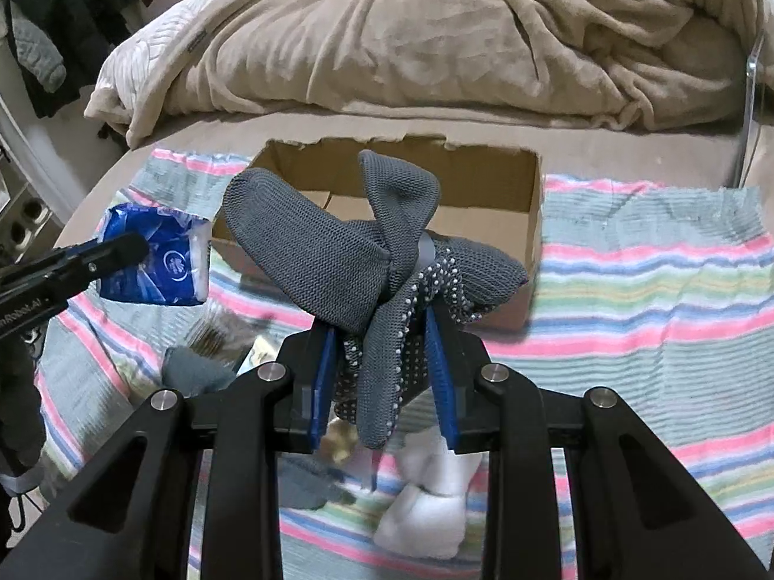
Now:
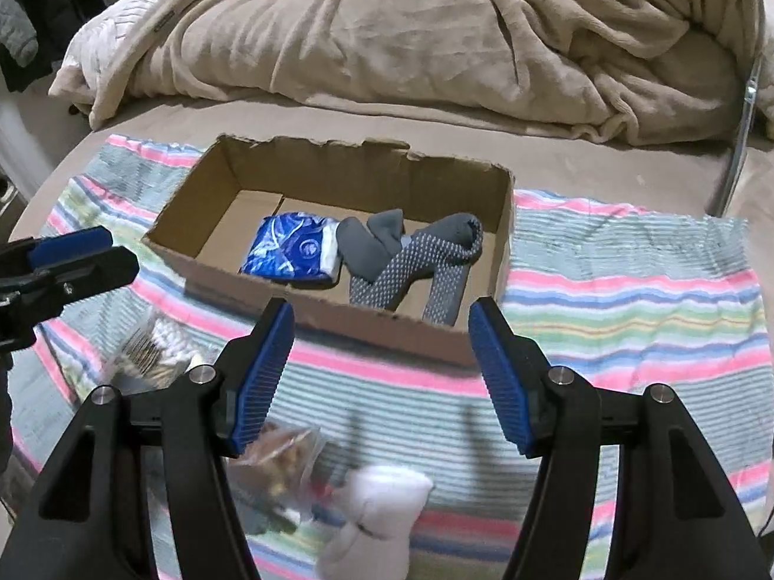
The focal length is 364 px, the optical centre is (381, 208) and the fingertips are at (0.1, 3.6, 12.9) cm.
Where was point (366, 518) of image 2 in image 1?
[425, 478]
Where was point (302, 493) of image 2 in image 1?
[363, 459]
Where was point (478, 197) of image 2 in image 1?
[510, 180]
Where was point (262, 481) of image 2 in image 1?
[326, 448]
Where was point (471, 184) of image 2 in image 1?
[503, 168]
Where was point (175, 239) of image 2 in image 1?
[231, 238]
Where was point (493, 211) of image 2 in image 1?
[524, 192]
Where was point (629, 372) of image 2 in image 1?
[659, 330]
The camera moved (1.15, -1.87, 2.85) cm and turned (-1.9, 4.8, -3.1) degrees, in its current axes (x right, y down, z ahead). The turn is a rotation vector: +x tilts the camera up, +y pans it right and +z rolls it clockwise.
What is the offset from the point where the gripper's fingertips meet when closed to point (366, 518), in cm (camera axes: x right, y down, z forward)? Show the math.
Same point in image 1: (425, 478)
Lens distortion: too large to triangulate
Depth by eye ≈ 14.1 cm
Right of the camera ≈ -0.8 cm
Down from the camera ≈ 16.5 cm
Offset = (right, down, depth) - fingertips = (-0.8, 16.5, 14.1) - (0.1, 3.6, 12.9) = (-0.9, 12.9, 1.2) cm
Would closing now pinch that exact spot? no
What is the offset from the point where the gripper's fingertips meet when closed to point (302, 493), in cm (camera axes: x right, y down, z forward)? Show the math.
Same point in image 1: (363, 459)
Lens distortion: too large to triangulate
Depth by eye ≈ 15.8 cm
Right of the camera ≈ -4.6 cm
Down from the camera ≈ 16.4 cm
Offset = (right, down, depth) - fingertips = (-4.6, 16.4, 15.8) - (0.1, 3.6, 12.9) = (-4.7, 12.8, 2.9) cm
Would closing now pinch that exact spot? no
